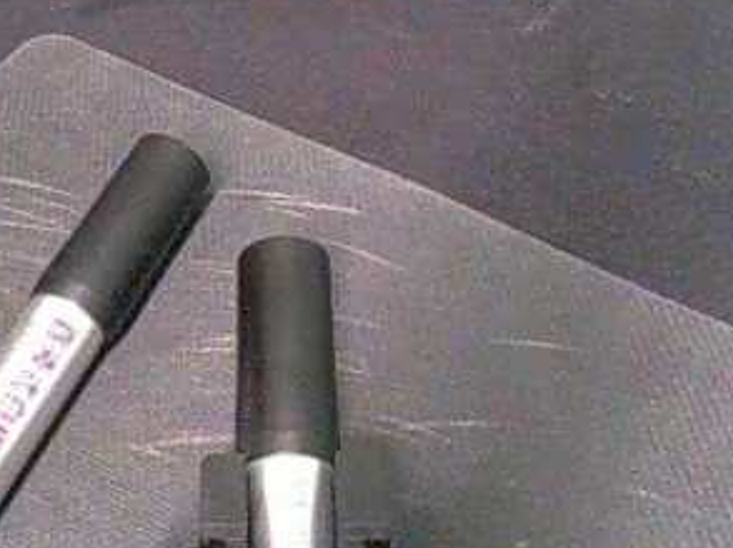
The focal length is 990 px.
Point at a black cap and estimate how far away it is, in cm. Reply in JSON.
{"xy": [126, 238], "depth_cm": 20.3}
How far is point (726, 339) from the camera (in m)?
0.208
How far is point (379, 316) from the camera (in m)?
0.210
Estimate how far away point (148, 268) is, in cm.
20.7
